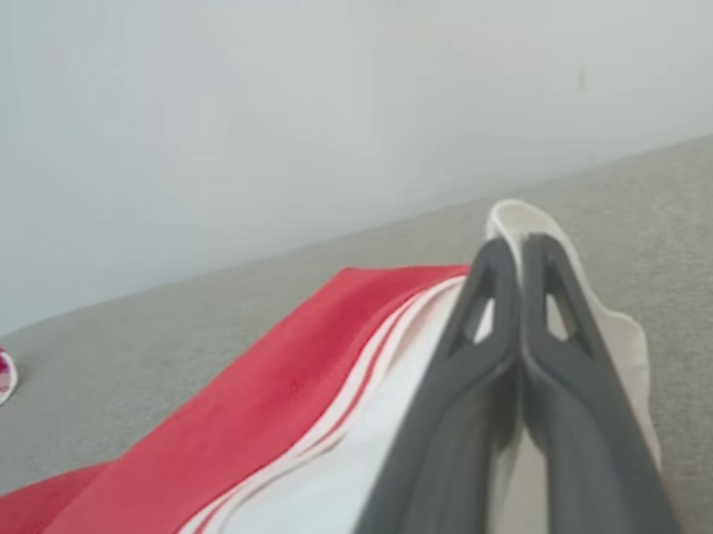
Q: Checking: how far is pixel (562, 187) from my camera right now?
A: Approx. 14.3 inches
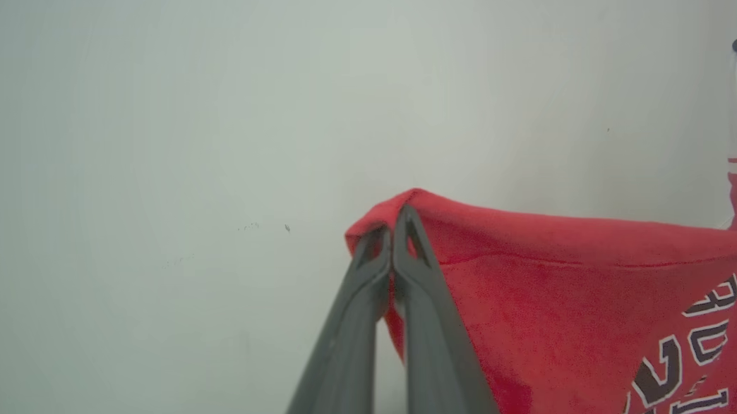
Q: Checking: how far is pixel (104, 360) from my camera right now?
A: Approx. 13.2 inches
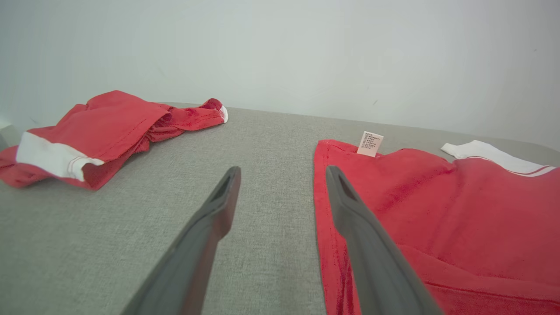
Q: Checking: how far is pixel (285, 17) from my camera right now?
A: Approx. 19.2 inches
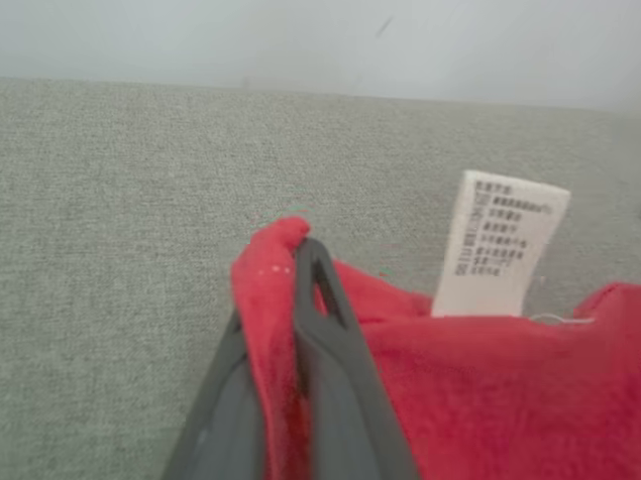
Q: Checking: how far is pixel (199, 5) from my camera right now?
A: Approx. 14.9 inches
